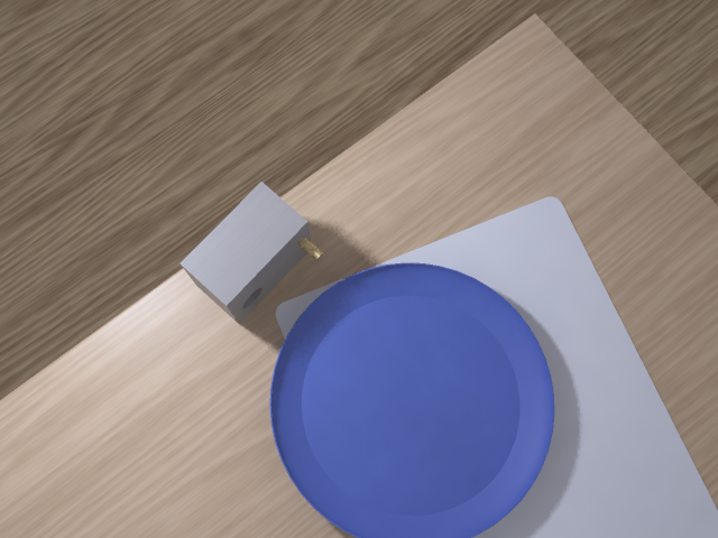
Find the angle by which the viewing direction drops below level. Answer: ~75°
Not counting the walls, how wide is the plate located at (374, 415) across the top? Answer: ~0.24 m
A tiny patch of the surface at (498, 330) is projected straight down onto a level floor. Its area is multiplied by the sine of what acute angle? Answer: ~66°
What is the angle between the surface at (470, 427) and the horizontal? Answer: ~0°
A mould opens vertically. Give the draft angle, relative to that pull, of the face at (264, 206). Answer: ~90°
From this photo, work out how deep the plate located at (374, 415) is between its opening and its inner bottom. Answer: ~0.02 m
